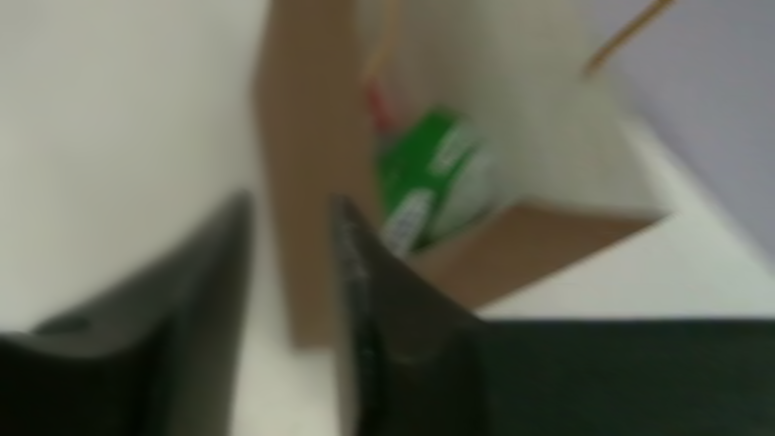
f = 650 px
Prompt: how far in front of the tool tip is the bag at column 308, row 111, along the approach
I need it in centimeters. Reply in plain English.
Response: Along the gripper's pointing direction, the bag at column 308, row 111 lies ahead of the fingertips by 13.9 centimetres.

